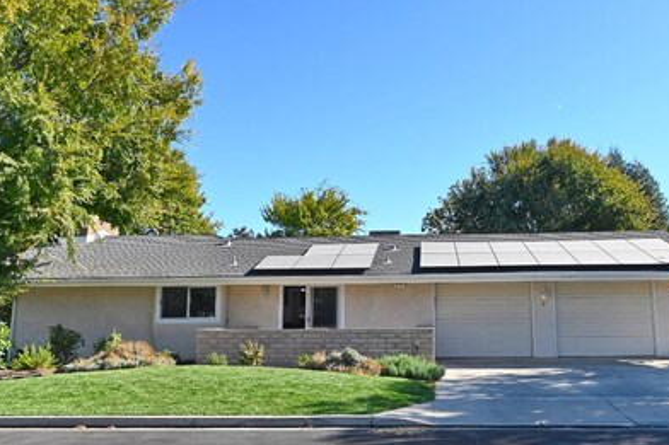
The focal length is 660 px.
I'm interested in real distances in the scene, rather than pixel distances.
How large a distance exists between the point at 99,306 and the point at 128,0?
30.1 feet

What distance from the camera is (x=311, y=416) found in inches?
386

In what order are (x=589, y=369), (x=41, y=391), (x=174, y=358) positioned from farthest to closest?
(x=174, y=358), (x=589, y=369), (x=41, y=391)

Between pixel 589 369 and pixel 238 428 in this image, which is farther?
pixel 589 369

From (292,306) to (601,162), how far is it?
24899 millimetres

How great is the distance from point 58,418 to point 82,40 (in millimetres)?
10734

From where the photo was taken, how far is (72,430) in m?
10.0

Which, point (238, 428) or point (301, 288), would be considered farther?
point (301, 288)

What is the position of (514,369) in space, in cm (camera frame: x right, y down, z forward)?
(443, 361, 1592)

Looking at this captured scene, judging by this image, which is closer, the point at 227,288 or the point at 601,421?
the point at 601,421

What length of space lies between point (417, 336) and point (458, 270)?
8.54 ft

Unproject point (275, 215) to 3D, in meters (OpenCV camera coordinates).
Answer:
(-3.60, -0.42, 41.85)

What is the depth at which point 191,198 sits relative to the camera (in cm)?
3430

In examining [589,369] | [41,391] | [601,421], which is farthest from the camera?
[589,369]

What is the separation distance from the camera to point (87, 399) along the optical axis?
1163 cm

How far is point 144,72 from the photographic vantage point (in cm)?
1910

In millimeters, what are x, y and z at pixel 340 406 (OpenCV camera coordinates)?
(109, 2911, 10475)

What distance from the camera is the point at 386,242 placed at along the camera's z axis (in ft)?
75.6

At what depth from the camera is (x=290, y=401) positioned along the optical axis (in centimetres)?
1088

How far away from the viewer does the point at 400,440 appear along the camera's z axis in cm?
847

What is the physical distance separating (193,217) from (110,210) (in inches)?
726

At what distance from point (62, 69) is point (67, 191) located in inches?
140

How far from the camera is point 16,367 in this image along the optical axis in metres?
18.9
